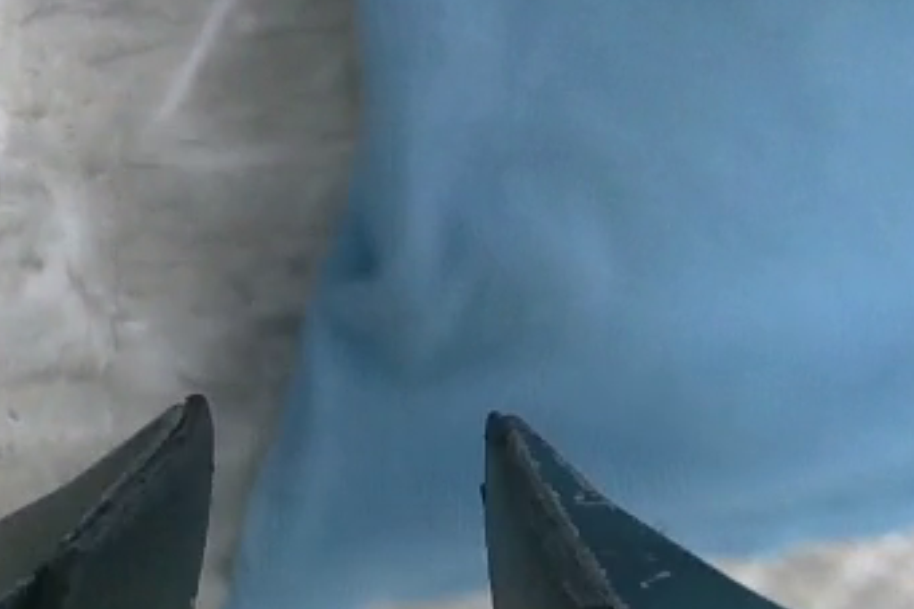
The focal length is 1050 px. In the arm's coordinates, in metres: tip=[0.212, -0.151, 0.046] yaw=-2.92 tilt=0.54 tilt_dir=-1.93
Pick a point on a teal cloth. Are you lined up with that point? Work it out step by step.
Teal cloth: pixel (805, 159)
Going straight down, the gripper lands at: (289, 322)
Offset right in the picture ≈ 0.097 m
Offset up in the picture ≈ 0.022 m
Picture right, in the arm's axes = (cos(yaw), sin(yaw)) = (cos(-2.92), sin(-2.92)) = (-0.976, -0.220)
Picture up, in the arm's axes = (-sin(yaw), cos(yaw)) = (0.220, -0.976)
Move = offset right × picture right + offset up × picture up = 0.097 × (-0.976, -0.220) + 0.022 × (0.220, -0.976) = (-0.090, -0.043) m
Target = tip + move = (0.212, -0.151) + (-0.090, -0.043) = (0.122, -0.194) m
Distance to move = √((-0.090)² + (-0.043)²) = 0.100 m
Lined up (within 0.02 m)? 0.100 ≥ 0.02, so no
